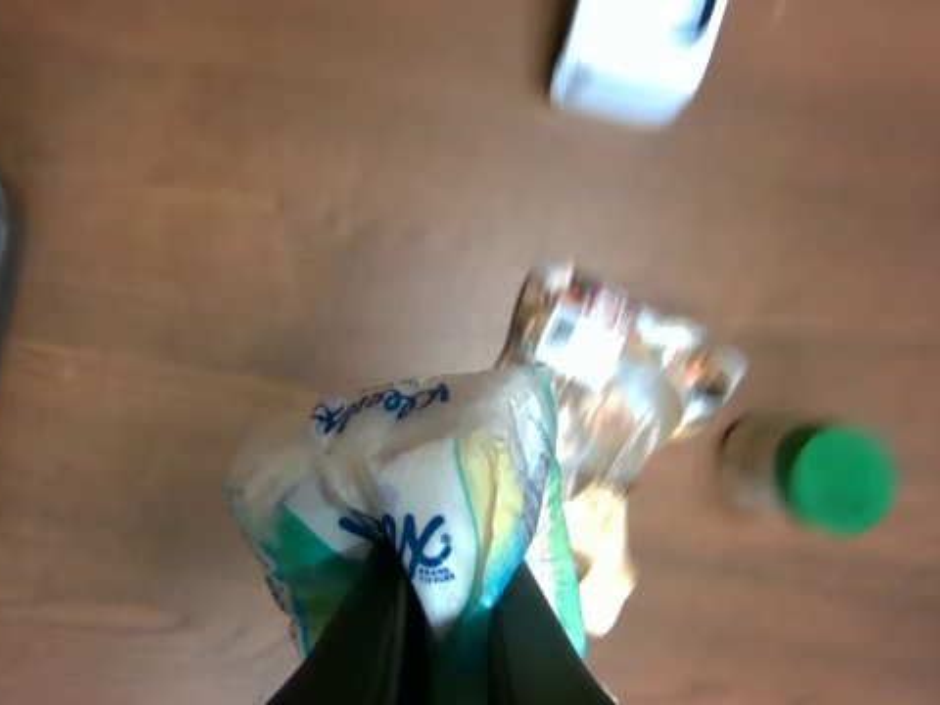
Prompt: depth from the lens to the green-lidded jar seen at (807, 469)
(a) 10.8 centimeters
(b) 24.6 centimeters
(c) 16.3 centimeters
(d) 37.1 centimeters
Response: d

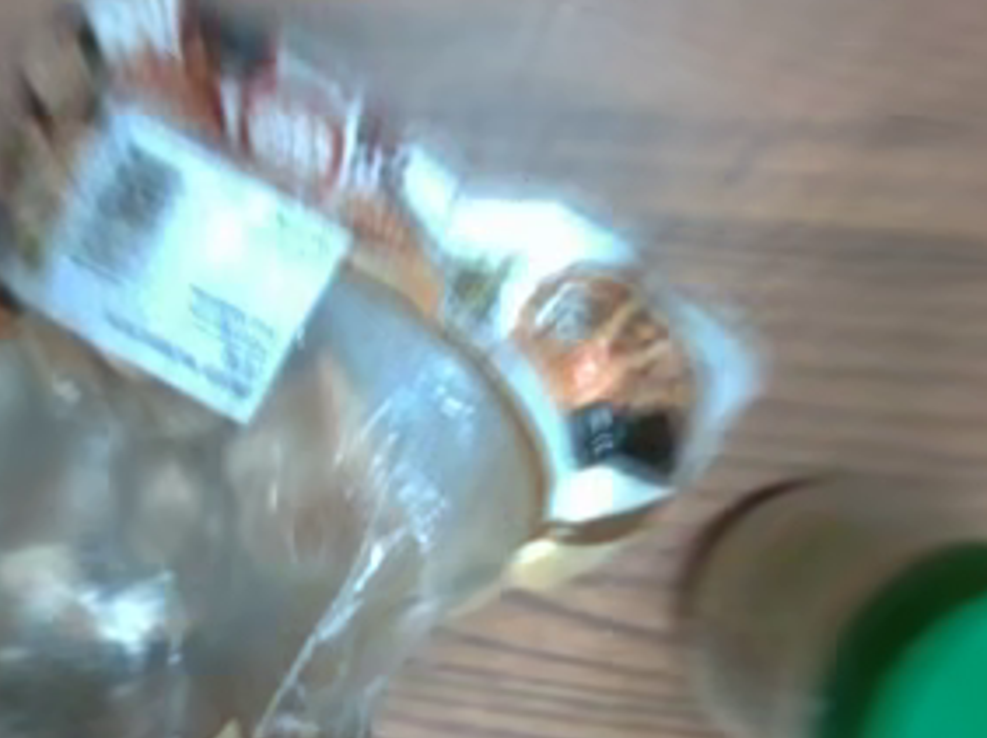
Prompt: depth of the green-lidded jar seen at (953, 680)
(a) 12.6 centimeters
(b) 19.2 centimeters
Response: b

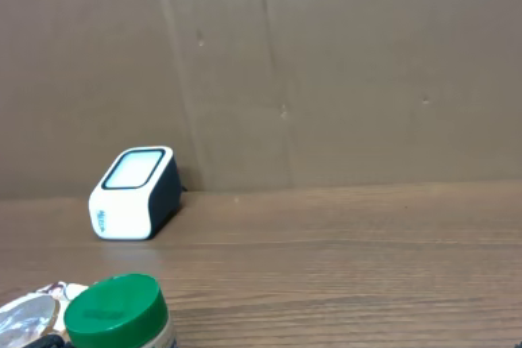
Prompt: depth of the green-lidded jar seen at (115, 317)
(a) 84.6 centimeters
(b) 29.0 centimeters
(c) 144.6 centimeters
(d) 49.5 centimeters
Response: b

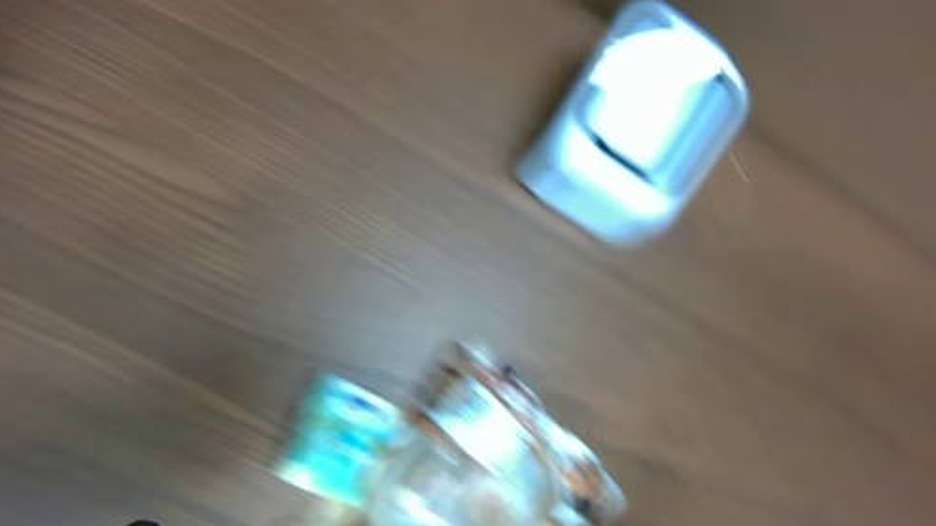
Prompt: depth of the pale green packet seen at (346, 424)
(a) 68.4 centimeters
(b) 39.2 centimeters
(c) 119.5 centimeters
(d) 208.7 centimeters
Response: b

